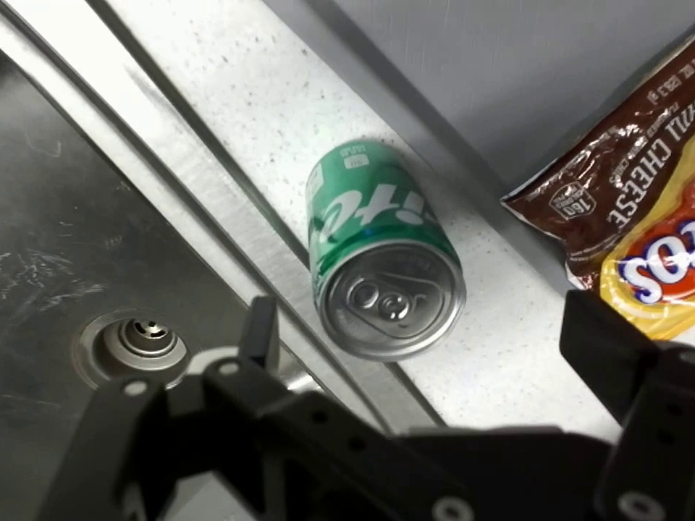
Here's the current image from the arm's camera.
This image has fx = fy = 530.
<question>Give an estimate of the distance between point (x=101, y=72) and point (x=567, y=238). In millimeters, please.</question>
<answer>approximately 241 mm</answer>
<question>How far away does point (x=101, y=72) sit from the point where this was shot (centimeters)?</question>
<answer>approximately 23 cm</answer>
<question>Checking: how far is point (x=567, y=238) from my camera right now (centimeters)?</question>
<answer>approximately 28 cm</answer>
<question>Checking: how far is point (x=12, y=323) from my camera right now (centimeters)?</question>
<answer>approximately 45 cm</answer>
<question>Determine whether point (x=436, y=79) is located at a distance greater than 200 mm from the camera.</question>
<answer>yes</answer>
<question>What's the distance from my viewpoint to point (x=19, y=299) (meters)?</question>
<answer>approximately 0.43 m</answer>
